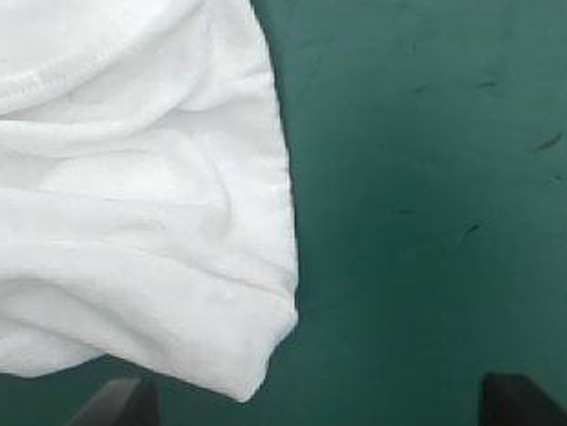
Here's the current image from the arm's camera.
Q: How far does the surface at (423, 373) lie from the point of view of this shot in cm?
A: ~25.9 centimeters
Q: How far from the camera would you say the surface at (284, 293) is in cm?
A: ~24.9 centimeters
Q: Tell me the distance from the camera to the surface at (348, 108). Answer in cm.
A: ~25.4 centimeters
